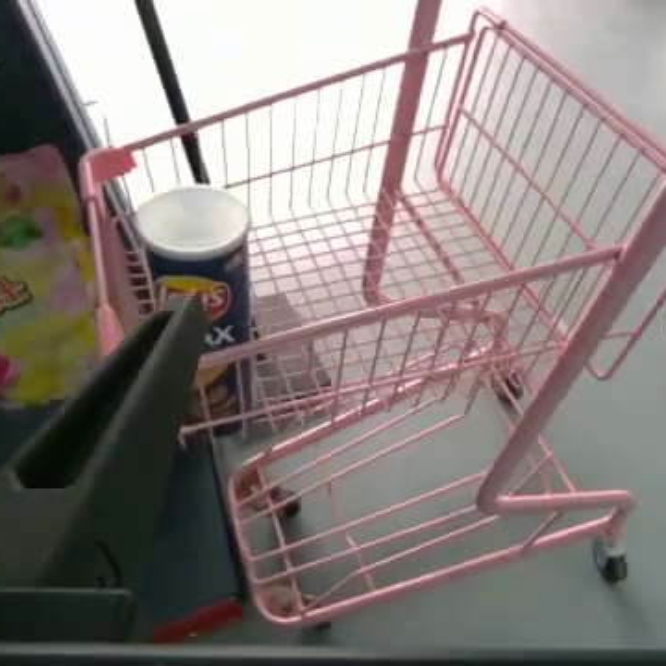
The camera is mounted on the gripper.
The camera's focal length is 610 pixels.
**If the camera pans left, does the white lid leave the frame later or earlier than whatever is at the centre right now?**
Later

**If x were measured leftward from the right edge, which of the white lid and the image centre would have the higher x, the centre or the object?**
The object

